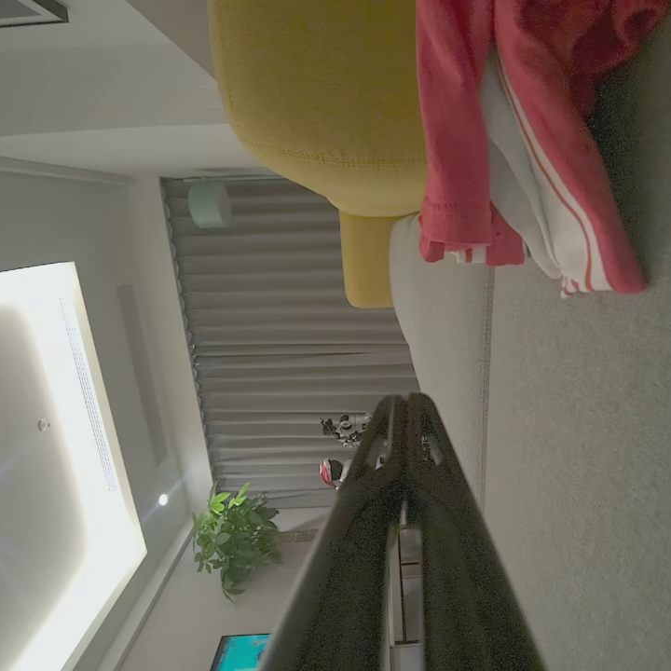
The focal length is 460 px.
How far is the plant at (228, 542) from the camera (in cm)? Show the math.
True size ≈ 69.0 cm
Edges: (199, 568), (269, 507)
Size in the image = √((269 - 199)² + (568 - 507)²) = 93 px
Depth = focal length · true size / size in the image = 460 · 69.0 / 93 = 341.3 cm
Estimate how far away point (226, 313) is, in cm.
385.3
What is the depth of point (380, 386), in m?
4.06
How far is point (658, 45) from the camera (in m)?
0.17
